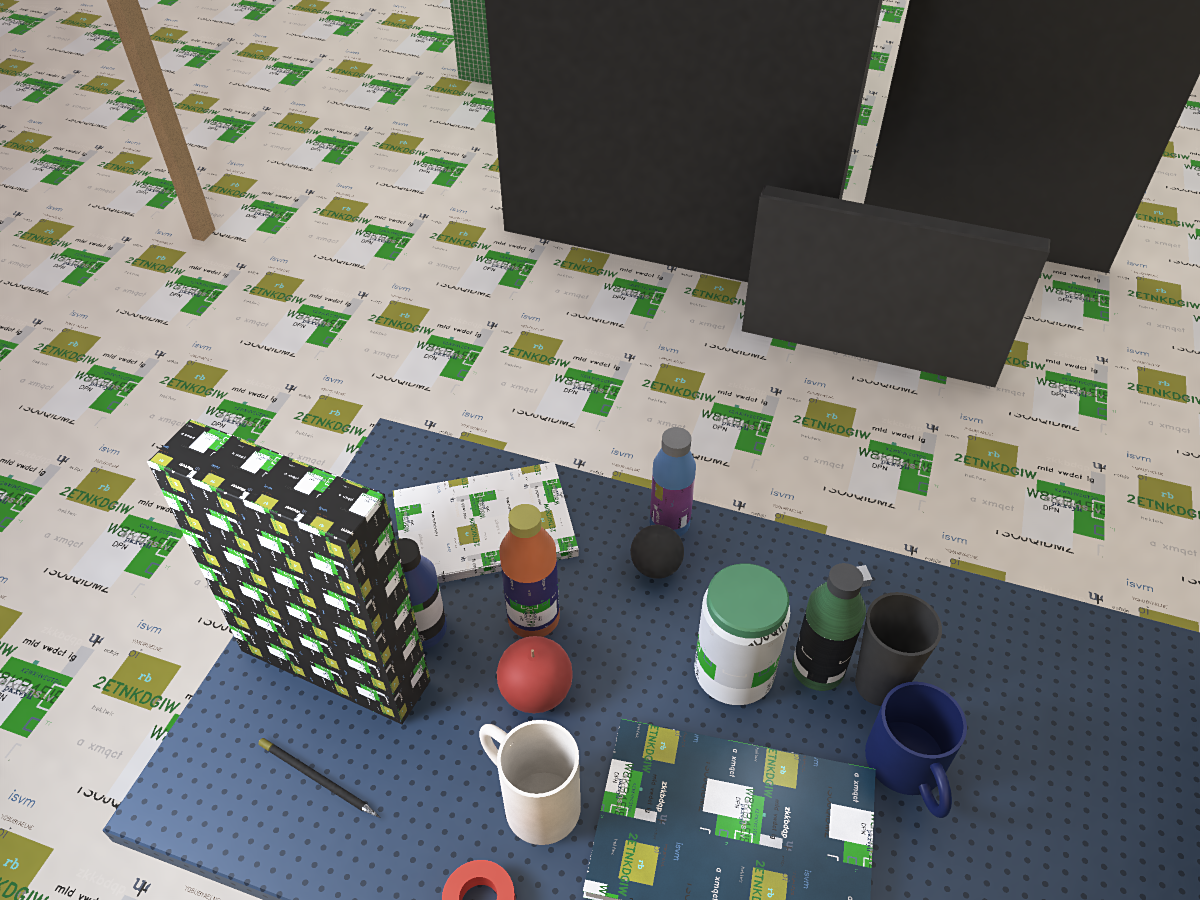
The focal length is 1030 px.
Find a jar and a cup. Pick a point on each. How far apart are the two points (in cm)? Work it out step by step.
Jar: pixel (741, 633), depth ≈ 90.2 cm
Cup: pixel (901, 633), depth ≈ 98.2 cm
Difference in the image plane ≈ 16.5 cm
Depth difference = 98.2 - 90.2 = 8.0 cm
Straight-line distance = √(difference in the image plane² + depth difference²) = √(16.5² + 8.0²) = 18.3 cm
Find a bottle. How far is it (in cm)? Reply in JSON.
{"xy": [673, 481], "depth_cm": 106.0}
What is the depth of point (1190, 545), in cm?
192.3
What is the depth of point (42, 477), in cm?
203.7
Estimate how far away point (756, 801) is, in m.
0.915
